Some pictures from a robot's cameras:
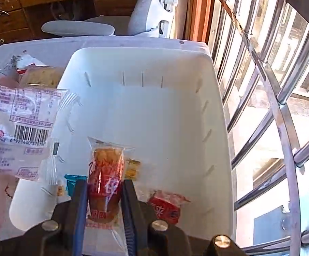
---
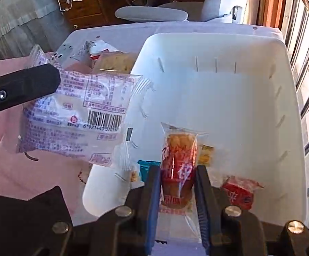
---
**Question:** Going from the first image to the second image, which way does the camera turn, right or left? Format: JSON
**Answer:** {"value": "left"}

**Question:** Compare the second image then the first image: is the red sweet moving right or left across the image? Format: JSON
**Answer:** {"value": "left"}

